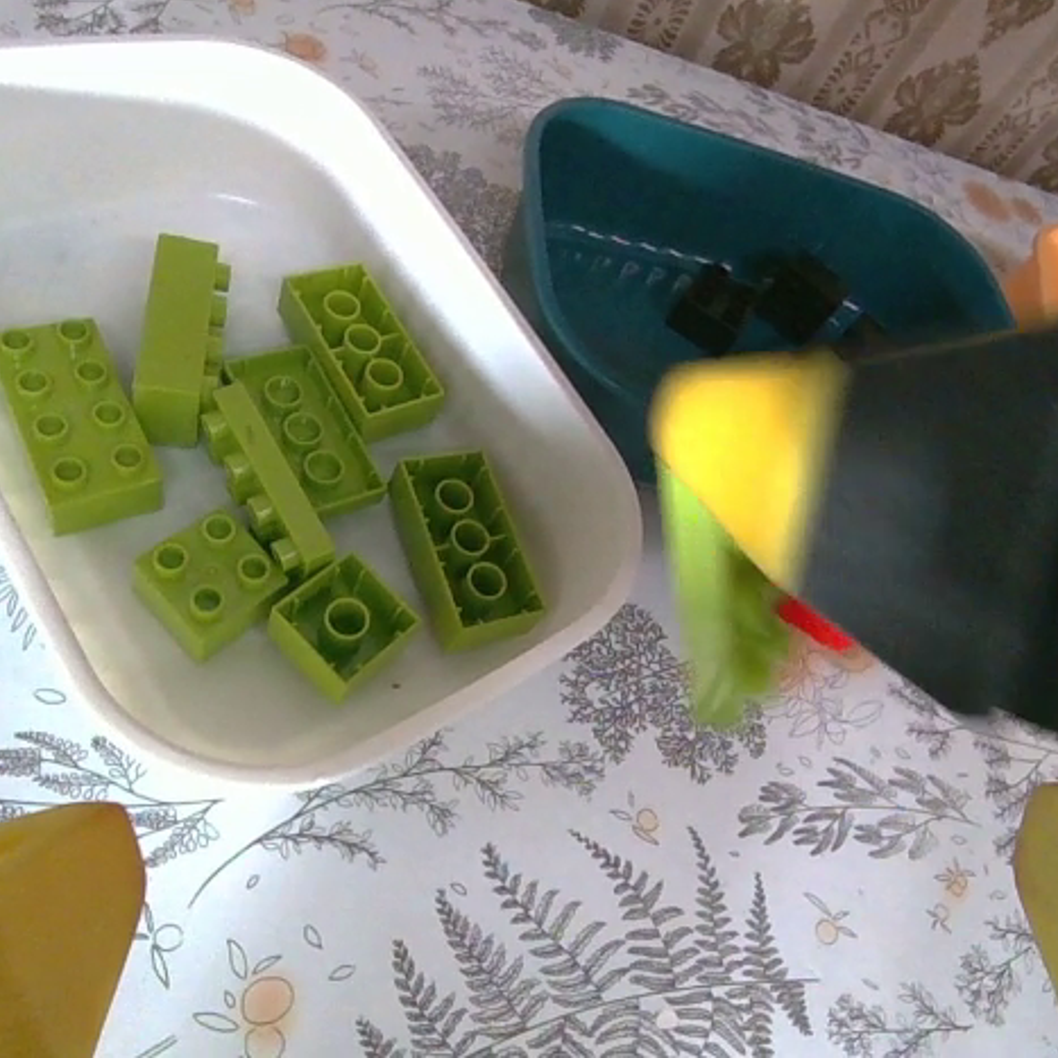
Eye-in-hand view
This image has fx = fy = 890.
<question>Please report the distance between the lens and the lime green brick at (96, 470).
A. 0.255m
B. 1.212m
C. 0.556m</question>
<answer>A</answer>
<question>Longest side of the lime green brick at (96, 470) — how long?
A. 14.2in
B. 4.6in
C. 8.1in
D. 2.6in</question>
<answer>D</answer>
